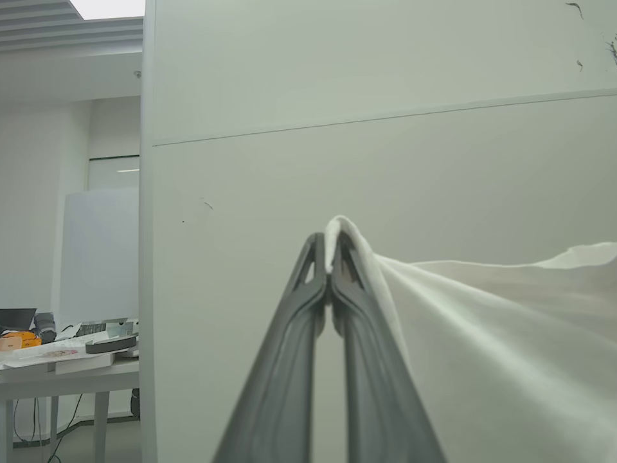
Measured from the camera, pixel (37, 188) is 2286mm away.
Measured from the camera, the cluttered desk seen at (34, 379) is 607mm away.
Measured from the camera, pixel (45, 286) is 2142mm away.
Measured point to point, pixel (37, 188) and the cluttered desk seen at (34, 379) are 2308mm apart.
